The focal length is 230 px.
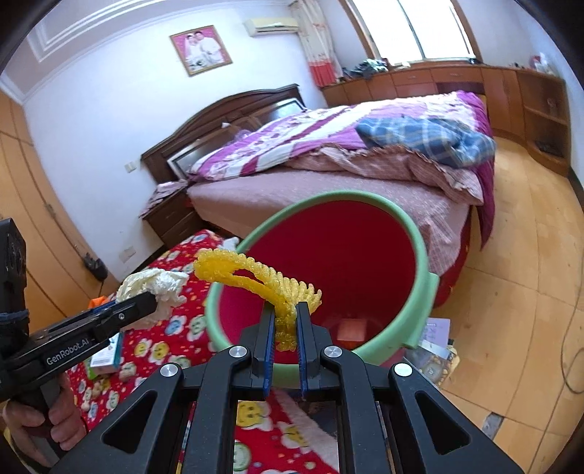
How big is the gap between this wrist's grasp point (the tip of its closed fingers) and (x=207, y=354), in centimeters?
13.5

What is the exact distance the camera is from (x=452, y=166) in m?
0.365

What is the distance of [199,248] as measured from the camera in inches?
16.70

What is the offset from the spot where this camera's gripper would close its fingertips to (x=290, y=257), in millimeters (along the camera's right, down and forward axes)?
(4, -25, 212)

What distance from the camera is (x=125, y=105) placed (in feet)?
4.522

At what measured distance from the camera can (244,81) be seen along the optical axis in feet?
6.685

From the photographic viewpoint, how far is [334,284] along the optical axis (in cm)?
36.3

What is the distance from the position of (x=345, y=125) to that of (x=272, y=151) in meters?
0.466

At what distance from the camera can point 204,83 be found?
179.0cm

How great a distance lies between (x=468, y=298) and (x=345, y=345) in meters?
0.603

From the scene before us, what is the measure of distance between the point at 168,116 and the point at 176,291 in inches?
90.35

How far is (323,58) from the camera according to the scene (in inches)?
90.59

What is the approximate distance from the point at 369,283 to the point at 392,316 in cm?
7.0

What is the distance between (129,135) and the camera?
151.5 cm

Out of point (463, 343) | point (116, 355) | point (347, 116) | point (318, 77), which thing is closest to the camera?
point (116, 355)

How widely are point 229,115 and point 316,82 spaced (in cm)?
153.6

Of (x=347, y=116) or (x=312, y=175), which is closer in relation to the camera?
(x=312, y=175)

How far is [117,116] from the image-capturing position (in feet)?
4.500

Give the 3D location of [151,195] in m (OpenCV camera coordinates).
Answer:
(-1.283, -0.511, 1.814)

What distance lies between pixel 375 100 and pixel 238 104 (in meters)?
1.688

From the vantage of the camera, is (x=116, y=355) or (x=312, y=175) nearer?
(x=116, y=355)

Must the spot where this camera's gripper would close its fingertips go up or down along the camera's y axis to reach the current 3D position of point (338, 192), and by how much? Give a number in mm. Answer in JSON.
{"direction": "up", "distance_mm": 112}

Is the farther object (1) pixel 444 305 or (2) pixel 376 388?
(1) pixel 444 305

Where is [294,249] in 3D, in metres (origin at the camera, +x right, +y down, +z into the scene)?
(0.011, -0.001, 0.338)

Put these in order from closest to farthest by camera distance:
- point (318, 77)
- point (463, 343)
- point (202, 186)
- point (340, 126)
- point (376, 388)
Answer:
point (376, 388), point (463, 343), point (340, 126), point (202, 186), point (318, 77)

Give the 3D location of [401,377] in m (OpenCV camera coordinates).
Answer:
(0.038, 0.042, 0.058)

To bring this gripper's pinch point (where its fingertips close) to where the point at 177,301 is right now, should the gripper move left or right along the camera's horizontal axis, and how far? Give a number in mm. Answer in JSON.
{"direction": "left", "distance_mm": 95}
